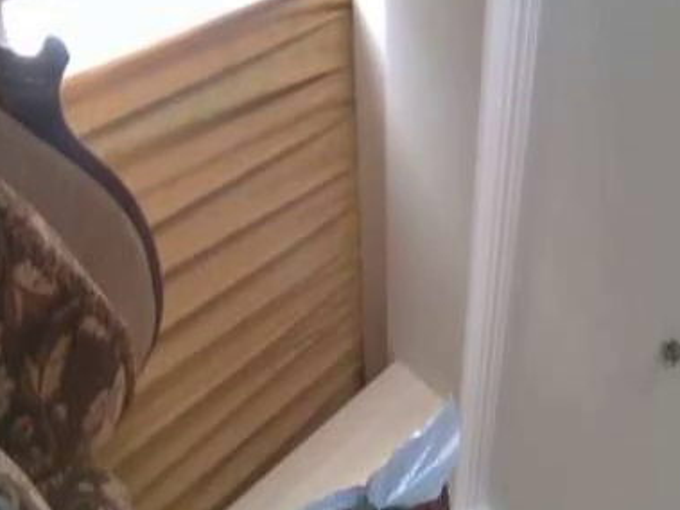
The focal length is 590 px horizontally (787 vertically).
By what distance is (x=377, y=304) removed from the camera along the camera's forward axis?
3.356m

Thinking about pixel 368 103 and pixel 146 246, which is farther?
pixel 368 103

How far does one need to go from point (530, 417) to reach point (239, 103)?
178.8 centimetres

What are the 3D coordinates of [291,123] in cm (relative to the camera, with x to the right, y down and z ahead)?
(-22.6, -45.9, 280.5)

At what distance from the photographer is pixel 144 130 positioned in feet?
7.636

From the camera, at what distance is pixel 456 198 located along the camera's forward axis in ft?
8.474

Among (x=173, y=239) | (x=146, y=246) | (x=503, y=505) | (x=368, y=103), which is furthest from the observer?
(x=503, y=505)

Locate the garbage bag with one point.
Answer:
(417, 464)

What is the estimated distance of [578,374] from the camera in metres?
2.558

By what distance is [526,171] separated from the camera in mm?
2473

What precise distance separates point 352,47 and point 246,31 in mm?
589

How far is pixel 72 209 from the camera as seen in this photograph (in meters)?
1.599

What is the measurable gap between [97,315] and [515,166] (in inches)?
66.84

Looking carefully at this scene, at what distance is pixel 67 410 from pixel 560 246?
1923mm

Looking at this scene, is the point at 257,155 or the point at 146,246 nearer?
the point at 146,246

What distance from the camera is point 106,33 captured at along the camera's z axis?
93.89 inches

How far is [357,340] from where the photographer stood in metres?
3.578

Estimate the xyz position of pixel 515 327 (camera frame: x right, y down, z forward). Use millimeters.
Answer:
(842, 263, 2772)
